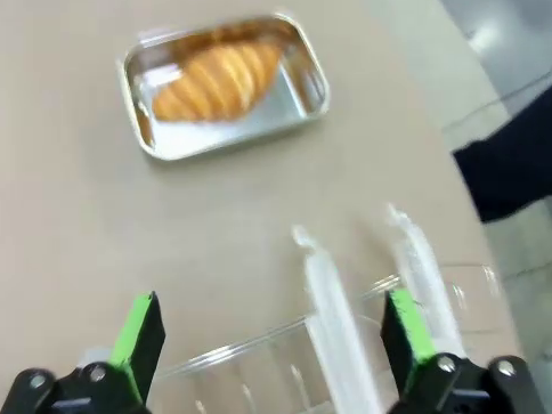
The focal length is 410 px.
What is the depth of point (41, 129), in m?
0.401
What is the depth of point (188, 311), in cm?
36.7
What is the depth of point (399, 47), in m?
1.536
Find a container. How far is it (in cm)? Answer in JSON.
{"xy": [297, 97], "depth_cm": 43.7}
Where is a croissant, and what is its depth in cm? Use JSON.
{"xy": [226, 78], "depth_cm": 39.5}
